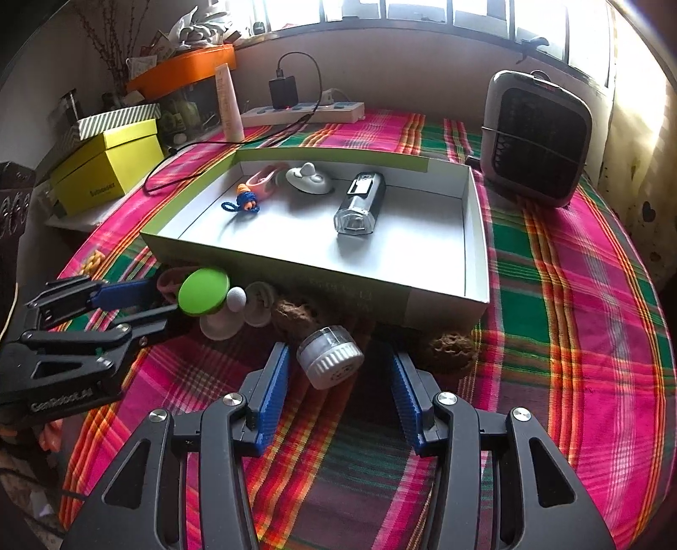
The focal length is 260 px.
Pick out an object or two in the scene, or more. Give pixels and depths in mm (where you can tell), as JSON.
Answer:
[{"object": "white cap", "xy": [330, 358], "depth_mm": 103}, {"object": "plugged charger", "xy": [283, 91], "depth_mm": 386}, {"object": "box", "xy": [473, 236], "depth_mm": 147}, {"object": "window", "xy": [422, 13]}, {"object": "plaid tablecloth", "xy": [571, 262]}]

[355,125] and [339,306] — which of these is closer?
[339,306]

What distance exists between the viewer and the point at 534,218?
0.627 feet

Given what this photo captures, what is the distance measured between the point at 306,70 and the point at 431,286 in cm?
58.3

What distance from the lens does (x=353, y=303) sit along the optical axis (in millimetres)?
129

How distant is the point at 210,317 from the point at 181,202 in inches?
5.11

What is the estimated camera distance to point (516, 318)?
5.19 inches

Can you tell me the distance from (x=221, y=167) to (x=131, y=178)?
0.277 m

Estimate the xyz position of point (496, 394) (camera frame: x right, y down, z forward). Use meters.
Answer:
(0.083, 0.057, 0.107)

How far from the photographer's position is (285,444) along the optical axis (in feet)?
0.337

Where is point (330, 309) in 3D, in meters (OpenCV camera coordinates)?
(-0.003, 0.013, 0.132)

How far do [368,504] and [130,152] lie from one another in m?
0.558

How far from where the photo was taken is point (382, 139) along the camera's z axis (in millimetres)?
318

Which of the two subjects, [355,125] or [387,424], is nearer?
[387,424]

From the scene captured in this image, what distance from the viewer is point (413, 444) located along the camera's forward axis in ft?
0.226

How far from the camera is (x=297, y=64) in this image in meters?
0.438

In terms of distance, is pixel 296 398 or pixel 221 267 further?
pixel 221 267

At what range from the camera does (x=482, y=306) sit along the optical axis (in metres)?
0.101
